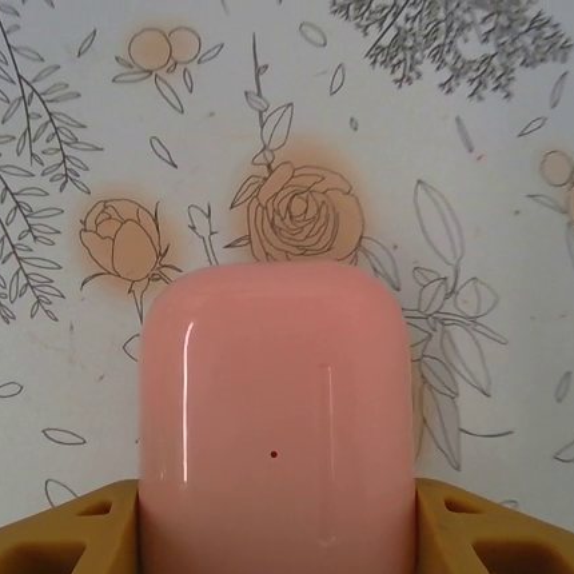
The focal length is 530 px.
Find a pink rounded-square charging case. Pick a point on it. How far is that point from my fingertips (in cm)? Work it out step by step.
Where the fingertips would meet: at (278, 511), depth ≈ 9.4 cm
Pink rounded-square charging case: at (278, 490), depth ≈ 7.7 cm
Forward = object depth - fingertip depth = 7.7 - 9.4 = -1.7 cm
Right of the fingertips ≈ 0.0 cm
Down from the fingertips ≈ -0.9 cm
Total distance = sqrt(forward^2 + right^2 + down^2) = sqrt((-1.7)^2 + 0.0^2 + (-0.9)^2) = 1.9 cm
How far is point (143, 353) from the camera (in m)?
0.085
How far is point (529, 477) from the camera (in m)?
0.115
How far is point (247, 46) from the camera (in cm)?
12.1
